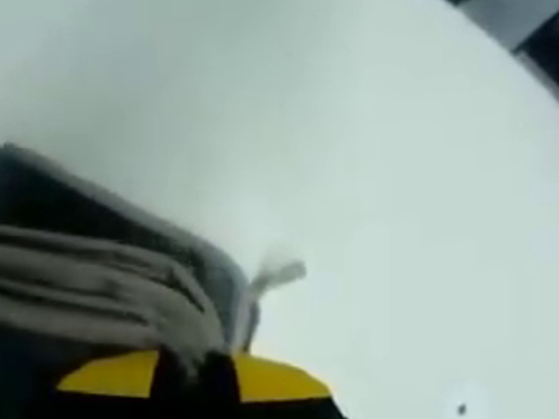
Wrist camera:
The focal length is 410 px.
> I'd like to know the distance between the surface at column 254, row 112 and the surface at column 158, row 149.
Around 8 cm
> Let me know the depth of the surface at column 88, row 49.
Around 26 cm
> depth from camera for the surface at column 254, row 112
Around 30 cm
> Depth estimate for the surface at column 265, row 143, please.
Around 30 cm
